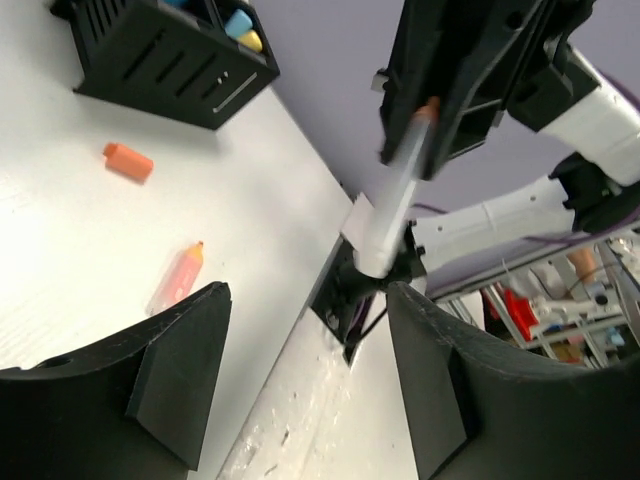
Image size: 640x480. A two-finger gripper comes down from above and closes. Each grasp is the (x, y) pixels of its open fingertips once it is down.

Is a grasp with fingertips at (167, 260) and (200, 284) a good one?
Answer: Yes

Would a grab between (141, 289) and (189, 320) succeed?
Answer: No

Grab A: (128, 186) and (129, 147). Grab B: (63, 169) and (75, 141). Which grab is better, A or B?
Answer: A

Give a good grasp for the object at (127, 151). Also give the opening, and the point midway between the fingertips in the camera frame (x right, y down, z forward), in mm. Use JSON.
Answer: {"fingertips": [[84, 149], [161, 178]], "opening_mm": 79, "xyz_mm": [-199, -81, 392]}

